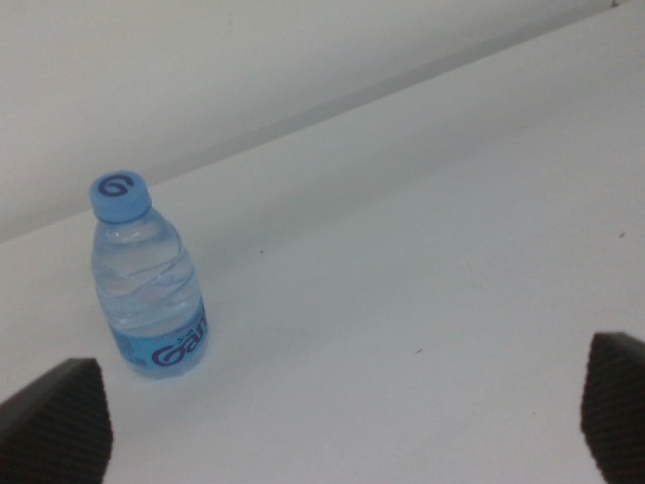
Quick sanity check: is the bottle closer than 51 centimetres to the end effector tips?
Yep
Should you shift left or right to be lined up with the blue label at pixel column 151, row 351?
Left
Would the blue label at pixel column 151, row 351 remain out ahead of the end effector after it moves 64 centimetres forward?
Nope
